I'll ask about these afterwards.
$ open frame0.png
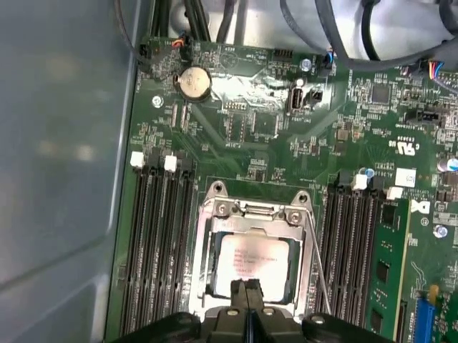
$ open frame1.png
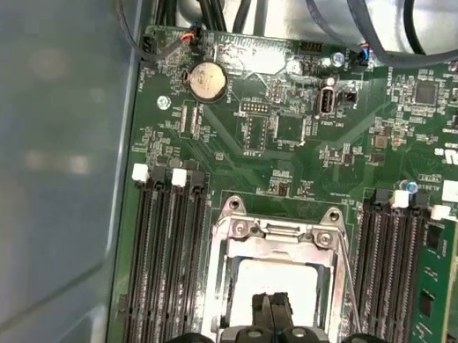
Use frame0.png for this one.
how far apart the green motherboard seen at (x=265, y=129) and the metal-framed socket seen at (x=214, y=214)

Approx. 0.065m

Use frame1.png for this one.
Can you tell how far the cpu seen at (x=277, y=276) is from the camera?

Approx. 0.187m

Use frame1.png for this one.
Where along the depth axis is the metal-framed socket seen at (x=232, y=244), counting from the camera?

Approx. 0.190m

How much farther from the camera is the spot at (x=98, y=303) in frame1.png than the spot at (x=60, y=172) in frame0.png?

0.070m

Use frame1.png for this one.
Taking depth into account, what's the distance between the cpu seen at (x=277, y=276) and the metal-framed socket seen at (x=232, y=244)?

Approx. 0.029m

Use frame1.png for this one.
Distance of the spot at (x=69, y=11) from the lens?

Approx. 0.130m

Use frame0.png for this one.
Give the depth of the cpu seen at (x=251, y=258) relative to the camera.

Approx. 0.178m

